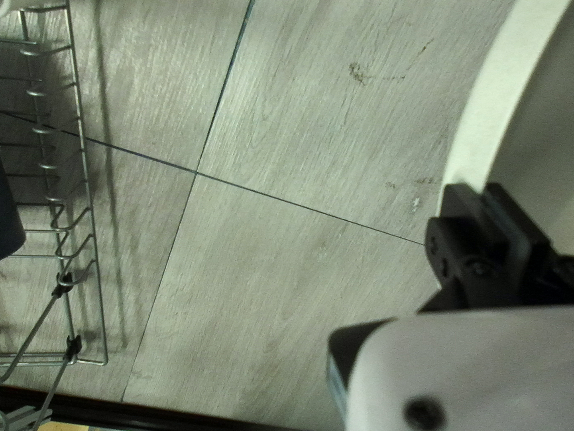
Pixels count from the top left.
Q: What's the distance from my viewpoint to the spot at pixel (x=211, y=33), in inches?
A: 13.4 inches.
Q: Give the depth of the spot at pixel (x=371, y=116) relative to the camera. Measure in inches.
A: 15.1 inches.
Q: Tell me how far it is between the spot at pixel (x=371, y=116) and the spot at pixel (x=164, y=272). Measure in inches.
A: 9.9 inches.
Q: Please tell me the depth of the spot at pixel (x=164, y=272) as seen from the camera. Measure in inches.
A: 17.2 inches.
